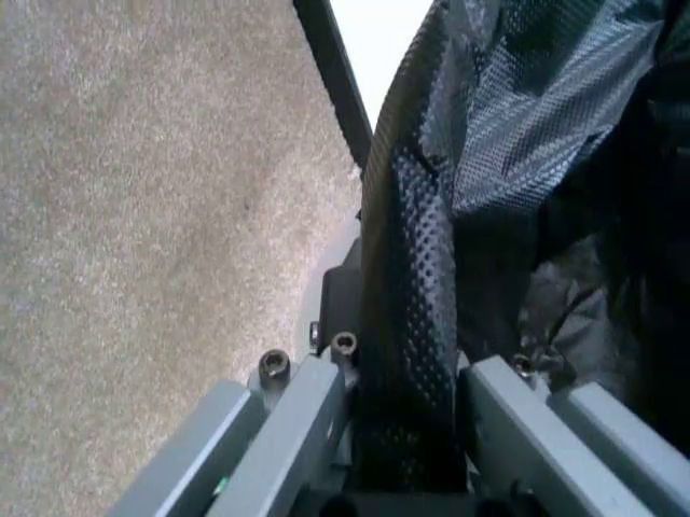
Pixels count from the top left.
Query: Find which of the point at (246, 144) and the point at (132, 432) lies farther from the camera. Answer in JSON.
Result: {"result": "point at (246, 144)"}
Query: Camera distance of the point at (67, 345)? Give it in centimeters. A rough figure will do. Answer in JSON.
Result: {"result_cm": 30}
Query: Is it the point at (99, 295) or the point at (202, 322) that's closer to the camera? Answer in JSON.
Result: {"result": "point at (99, 295)"}
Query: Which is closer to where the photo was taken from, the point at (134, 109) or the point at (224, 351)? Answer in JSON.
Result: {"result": "point at (134, 109)"}
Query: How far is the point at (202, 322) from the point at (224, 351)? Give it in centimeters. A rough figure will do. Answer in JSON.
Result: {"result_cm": 5}
